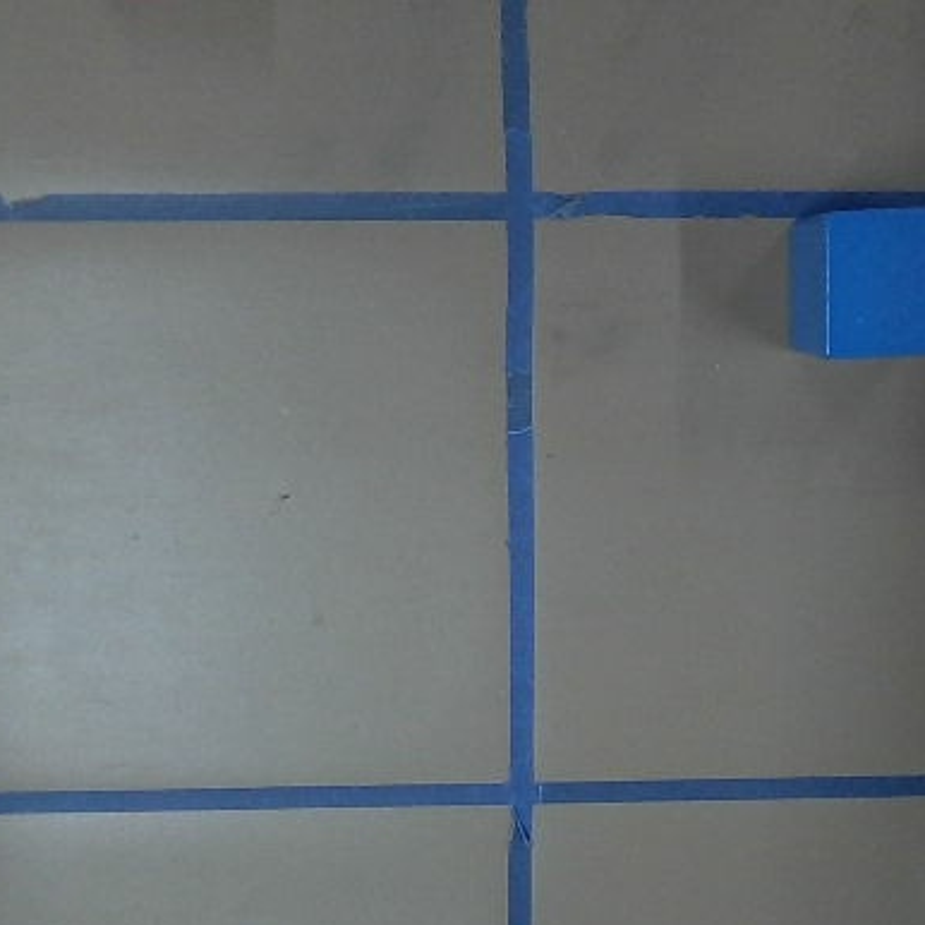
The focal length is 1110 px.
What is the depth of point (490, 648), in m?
0.46
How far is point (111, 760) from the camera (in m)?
0.47
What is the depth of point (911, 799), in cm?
48.6
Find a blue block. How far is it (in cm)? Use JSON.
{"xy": [878, 276], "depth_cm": 38.1}
